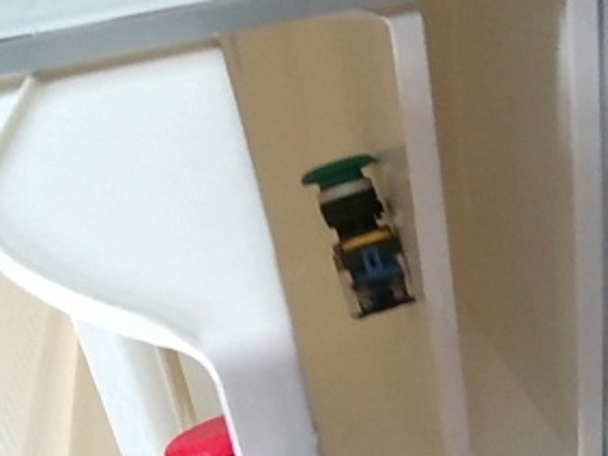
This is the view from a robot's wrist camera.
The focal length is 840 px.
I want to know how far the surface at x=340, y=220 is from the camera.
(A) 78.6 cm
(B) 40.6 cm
(B) 40.6 cm
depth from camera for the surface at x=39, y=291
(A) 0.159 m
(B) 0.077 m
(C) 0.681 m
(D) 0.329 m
(A) 0.159 m
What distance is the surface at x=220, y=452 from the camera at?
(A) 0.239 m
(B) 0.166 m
(A) 0.239 m
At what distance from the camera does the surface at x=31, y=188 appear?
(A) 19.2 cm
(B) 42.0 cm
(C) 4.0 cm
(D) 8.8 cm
(A) 19.2 cm
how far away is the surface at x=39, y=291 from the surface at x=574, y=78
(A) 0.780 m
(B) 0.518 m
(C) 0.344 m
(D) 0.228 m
(D) 0.228 m
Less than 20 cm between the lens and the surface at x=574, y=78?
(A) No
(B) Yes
(A) No
